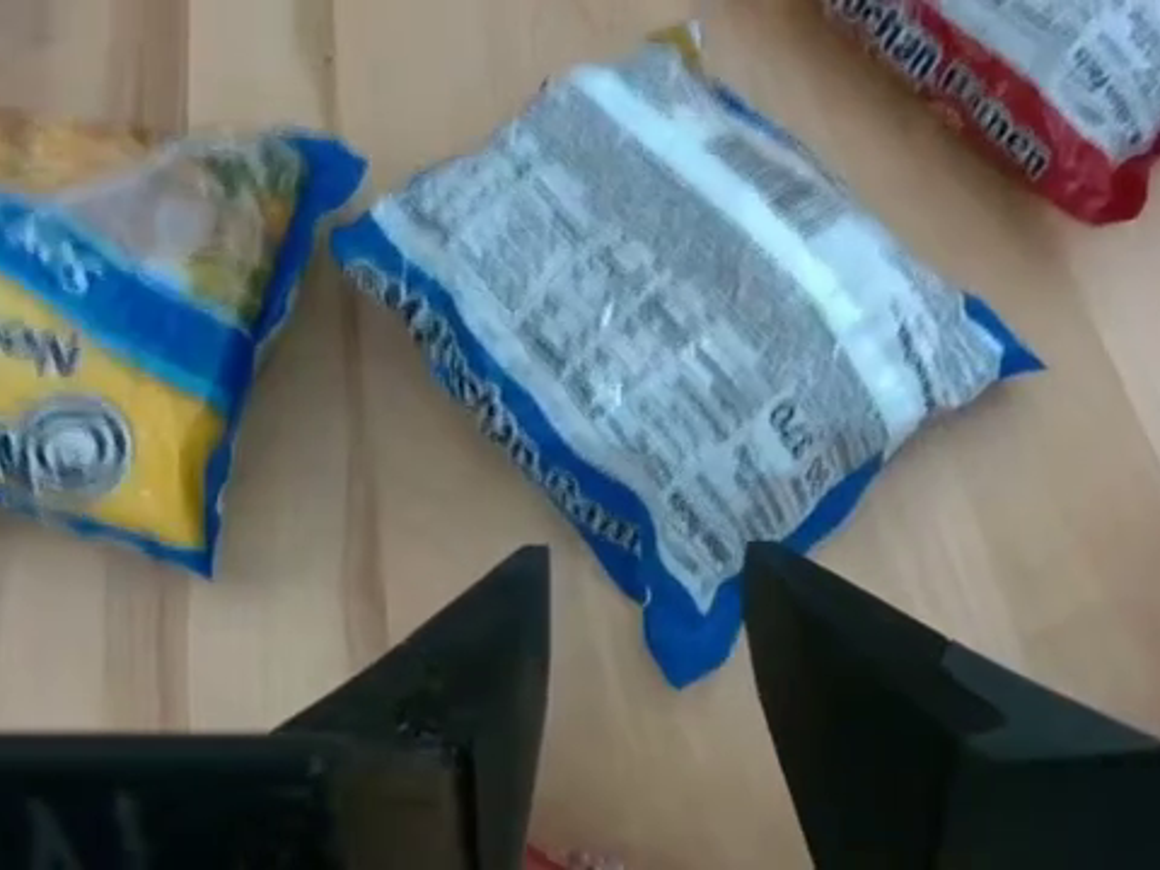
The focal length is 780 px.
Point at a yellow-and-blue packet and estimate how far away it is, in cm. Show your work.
Pixel: (47, 264)
Edge pixels: (5, 507), (81, 125)
Apparent size = √((81 - 5)² + (507 - 125)²) = 389 px
True size ≈ 9.1 cm
Distance from the camera = focal length × true size / apparent size = 780 × 9.1 / 389 = 18.2 cm
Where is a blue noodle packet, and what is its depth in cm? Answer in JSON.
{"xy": [687, 329], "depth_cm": 15.3}
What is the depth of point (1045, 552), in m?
0.176
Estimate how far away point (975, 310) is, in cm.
17.3
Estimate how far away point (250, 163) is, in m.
0.191
